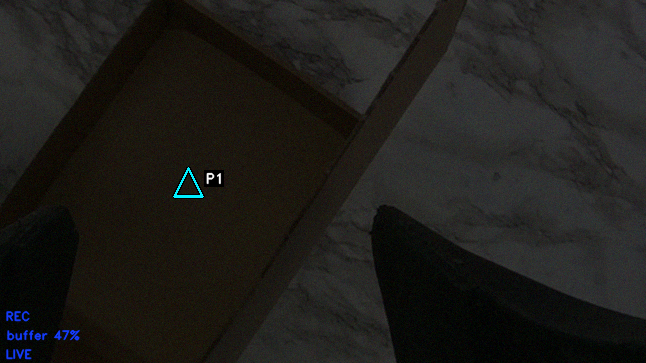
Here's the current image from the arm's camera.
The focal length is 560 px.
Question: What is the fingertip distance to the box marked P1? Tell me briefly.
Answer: Distance from the claw tips to the box marked P1 is estimated at 29.2 centimeters.

